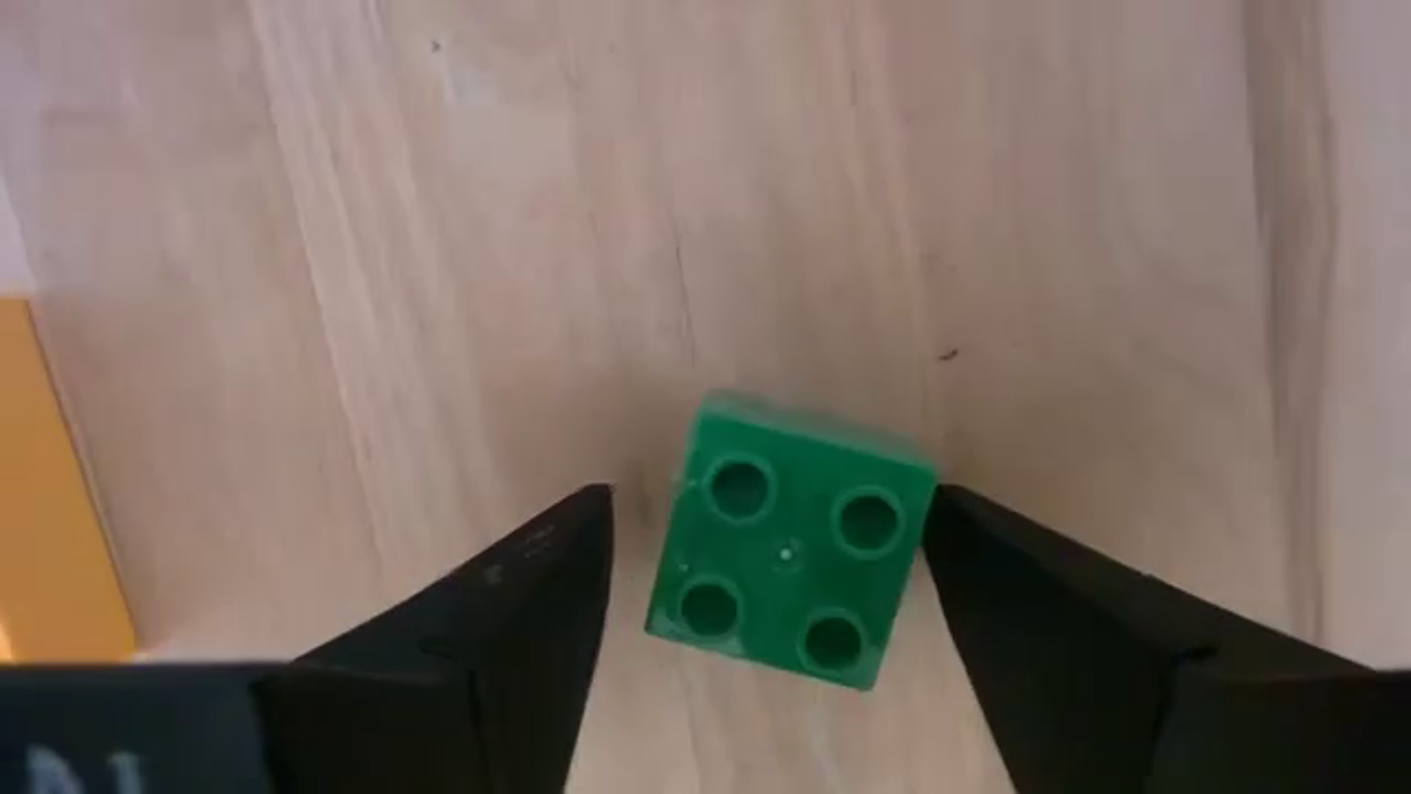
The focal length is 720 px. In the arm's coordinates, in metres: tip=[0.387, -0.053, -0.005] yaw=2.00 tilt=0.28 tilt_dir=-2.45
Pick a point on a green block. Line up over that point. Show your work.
Green block: pixel (805, 488)
Going straight down, the gripper lands at: (777, 527)
Offset right in the image ≈ 0.005 m
Offset up in the image ≈ 0.008 m
Image right, in the arm's axes = (cos(yaw), sin(yaw)) = (cos(2.00), sin(2.00)) = (-0.416, 0.909)
Image up, in the arm's axes = (-sin(yaw), cos(yaw)) = (-0.909, -0.416)
Move = offset right * image right + offset up * image up = 0.005 * (-0.416, 0.909) + 0.008 * (-0.909, -0.416) = (-0.009, 0.001) m
Target = tip + move = (0.387, -0.053) + (-0.009, 0.001) = (0.378, -0.052) m
Length of the move = sqrt((-0.009)^2 + 0.001^2) = 0.009 m
Lined up before the move (within 0.02 m)? 0.009 < 0.02, so yes
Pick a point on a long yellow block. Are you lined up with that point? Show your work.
Long yellow block: pixel (67, 625)
Going straight down, the gripper lands at: (777, 527)
Offset right in the image ≈ -0.126 m
Offset up in the image ≈ -0.021 m
Image right, in the arm's axes = (cos(yaw), sin(yaw)) = (cos(2.00), sin(2.00)) = (-0.416, 0.909)
Image up, in the arm's axes = (-sin(yaw), cos(yaw)) = (-0.909, -0.416)
Move = offset right * image right + offset up * image up = -0.126 * (-0.416, 0.909) + (-0.021) * (-0.909, -0.416) = (0.072, -0.106) m
Target = tip + move = (0.387, -0.053) + (0.072, -0.106) = (0.459, -0.159) m
Length of the move = sqrt(0.072^2 + (-0.106)^2) = 0.128 m
Lined up (within 0.02 m)? 0.128 >= 0.02, so no
